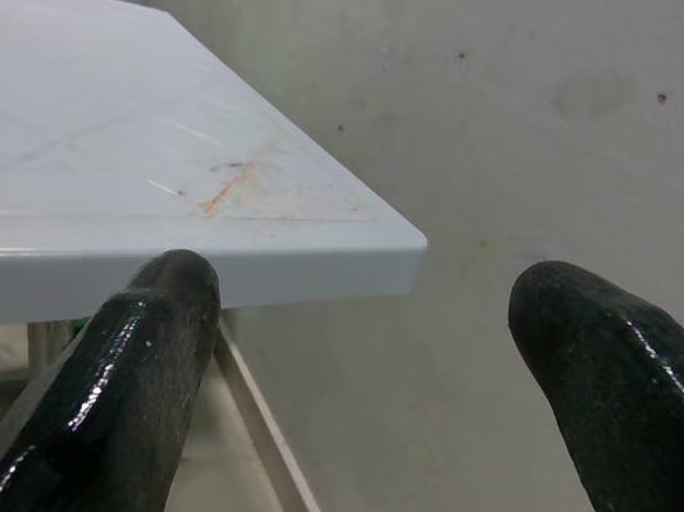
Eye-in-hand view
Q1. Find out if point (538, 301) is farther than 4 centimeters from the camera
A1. yes

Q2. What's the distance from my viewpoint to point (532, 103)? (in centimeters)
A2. 53.9 centimeters

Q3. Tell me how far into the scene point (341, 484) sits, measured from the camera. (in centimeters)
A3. 84.1 centimeters

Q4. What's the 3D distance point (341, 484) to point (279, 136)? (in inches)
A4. 23.2 inches

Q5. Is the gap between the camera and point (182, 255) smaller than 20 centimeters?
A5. yes

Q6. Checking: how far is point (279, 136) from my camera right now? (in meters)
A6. 0.504 meters

